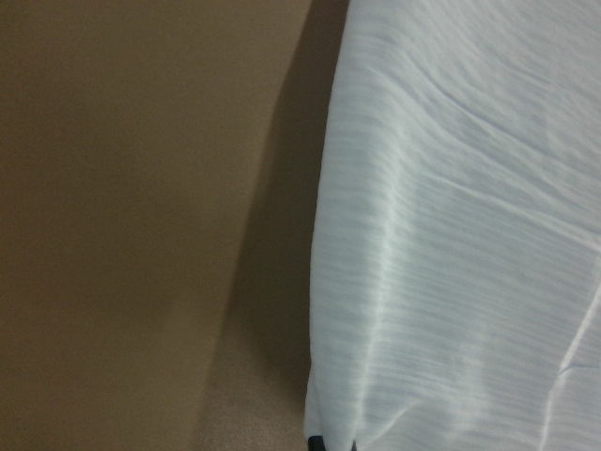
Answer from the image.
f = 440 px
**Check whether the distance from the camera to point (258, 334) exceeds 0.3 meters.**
no

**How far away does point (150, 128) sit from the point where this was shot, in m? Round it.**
0.15 meters

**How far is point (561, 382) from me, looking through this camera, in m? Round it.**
0.21 meters

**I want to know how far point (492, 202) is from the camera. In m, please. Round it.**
0.19 meters

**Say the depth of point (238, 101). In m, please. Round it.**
0.15 meters

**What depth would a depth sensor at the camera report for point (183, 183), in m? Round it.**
0.15 meters

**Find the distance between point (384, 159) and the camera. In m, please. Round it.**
0.17 meters

